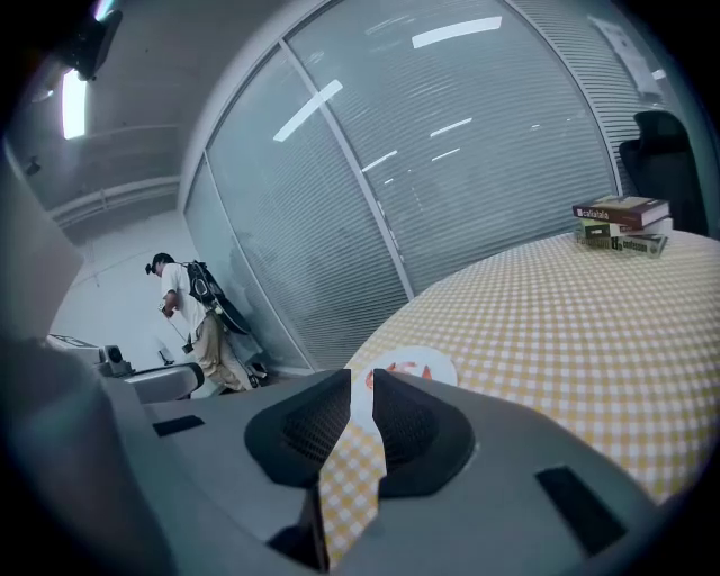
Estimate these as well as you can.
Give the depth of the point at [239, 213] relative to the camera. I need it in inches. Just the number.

41.2

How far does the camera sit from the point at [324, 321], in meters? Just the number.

1.121

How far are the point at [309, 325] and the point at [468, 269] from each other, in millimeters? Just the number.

1073

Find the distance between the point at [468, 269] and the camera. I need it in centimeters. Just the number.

48.9

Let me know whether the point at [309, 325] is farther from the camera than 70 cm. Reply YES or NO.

YES

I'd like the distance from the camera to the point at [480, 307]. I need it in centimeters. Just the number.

29.7

